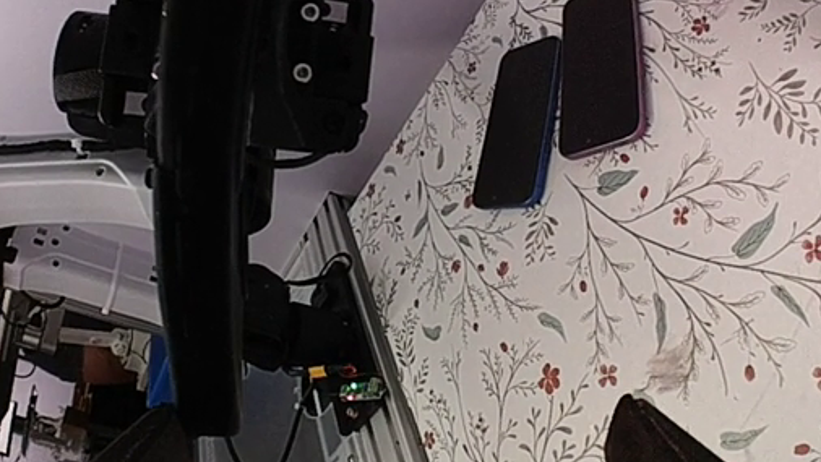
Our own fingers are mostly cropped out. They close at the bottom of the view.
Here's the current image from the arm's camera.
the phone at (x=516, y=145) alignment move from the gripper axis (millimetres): right by 98; down by 85
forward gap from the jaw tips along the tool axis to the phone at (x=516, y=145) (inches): 13
